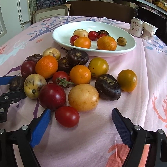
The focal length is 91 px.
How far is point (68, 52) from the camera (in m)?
0.16
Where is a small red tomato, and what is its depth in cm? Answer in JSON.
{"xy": [67, 116], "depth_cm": 10.4}
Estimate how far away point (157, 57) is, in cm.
21.5
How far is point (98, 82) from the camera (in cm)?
13.4
